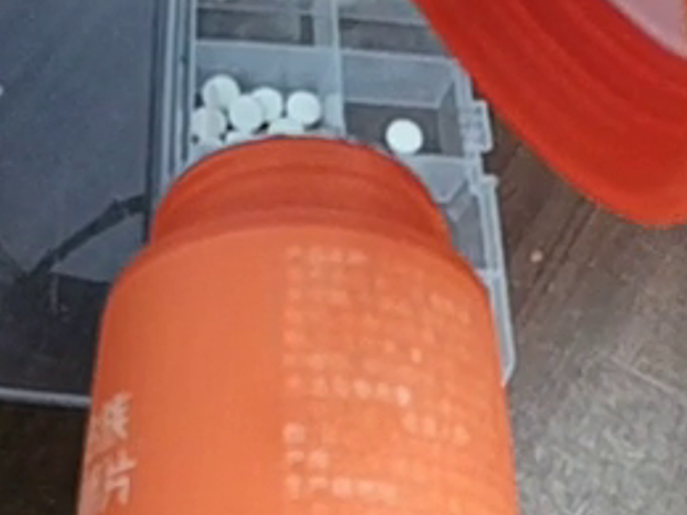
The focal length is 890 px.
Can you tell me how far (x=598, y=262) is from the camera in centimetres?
20.6

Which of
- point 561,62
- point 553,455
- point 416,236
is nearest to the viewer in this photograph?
point 561,62

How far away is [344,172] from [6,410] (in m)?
0.094

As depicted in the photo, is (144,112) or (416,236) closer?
(416,236)

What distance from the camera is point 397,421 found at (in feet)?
0.289

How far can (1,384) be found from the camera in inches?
6.50

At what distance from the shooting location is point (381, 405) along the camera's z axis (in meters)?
0.089

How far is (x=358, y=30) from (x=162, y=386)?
0.454ft

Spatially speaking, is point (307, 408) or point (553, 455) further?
point (553, 455)

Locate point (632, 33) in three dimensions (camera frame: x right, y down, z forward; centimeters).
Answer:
(2.3, -1.8, 6.8)

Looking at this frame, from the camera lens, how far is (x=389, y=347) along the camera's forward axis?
93 mm

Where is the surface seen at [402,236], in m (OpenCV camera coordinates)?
(0.007, -0.002, 0.104)

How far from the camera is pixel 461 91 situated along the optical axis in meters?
0.206

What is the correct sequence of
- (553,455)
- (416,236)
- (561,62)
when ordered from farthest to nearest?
(553,455)
(416,236)
(561,62)

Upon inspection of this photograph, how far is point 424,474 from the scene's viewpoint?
86 mm

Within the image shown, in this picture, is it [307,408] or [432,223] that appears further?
[432,223]

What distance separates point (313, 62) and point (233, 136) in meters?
0.027

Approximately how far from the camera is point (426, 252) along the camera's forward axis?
104 mm

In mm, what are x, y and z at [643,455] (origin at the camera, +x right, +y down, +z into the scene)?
(68, 44, 190)

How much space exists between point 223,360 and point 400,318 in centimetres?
2.0

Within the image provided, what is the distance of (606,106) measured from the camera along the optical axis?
0.216 ft

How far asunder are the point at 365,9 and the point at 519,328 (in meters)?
0.085
